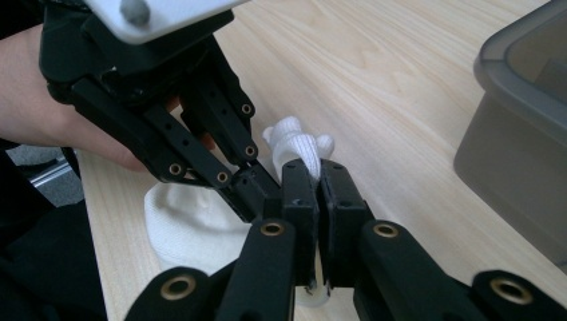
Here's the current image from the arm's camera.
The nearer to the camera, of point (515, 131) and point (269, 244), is point (269, 244).
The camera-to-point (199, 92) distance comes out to 0.140m.
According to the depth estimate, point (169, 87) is 0.132m from the camera.
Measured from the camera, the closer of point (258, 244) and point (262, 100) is point (258, 244).
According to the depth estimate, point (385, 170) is 0.185m from the camera.
